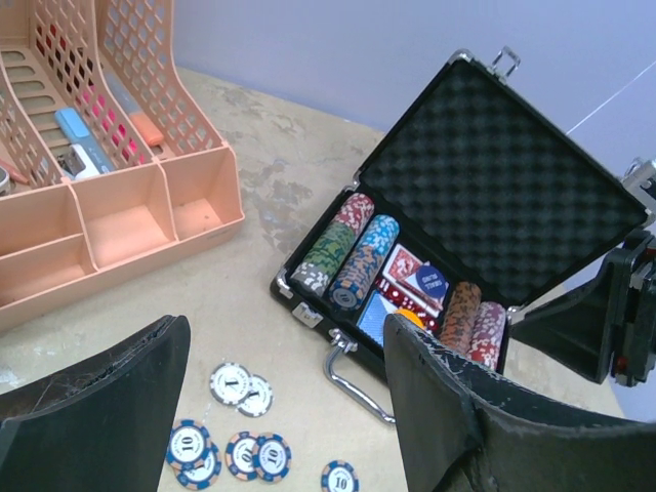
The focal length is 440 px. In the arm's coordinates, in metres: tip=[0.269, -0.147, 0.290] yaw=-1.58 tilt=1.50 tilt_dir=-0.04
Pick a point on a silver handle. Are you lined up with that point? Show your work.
Silver handle: pixel (344, 345)
Where the gripper would land if lowered straight down: (138, 474)
Gap right in the image ≈ 0.174 m
Gap up in the image ≈ 0.133 m
Image right, in the arm's axes = (cos(yaw), sin(yaw)) = (cos(-1.58), sin(-1.58)) = (-0.009, -1.000)
Image up, in the arm's axes = (-sin(yaw), cos(yaw)) = (1.000, -0.009)
Move = gap right × image right + gap up × image up = 0.174 × (-0.009, -1.000) + 0.133 × (1.000, -0.009) = (0.131, -0.175) m
Target = tip + move = (0.269, -0.147) + (0.131, -0.175) = (0.400, -0.322) m
Length of the move = √(0.131² + (-0.175)²) = 0.219 m
Lined up (within 0.02 m)? 0.219 ≥ 0.02, so no
